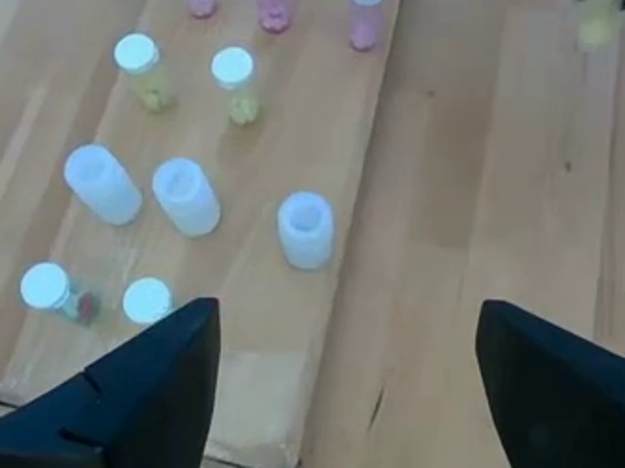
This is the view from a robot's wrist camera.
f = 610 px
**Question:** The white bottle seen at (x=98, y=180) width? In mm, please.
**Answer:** About 33 mm, judging by the image.

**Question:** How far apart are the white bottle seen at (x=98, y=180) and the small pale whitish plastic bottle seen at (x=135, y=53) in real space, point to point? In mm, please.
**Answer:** Close to 90 mm.

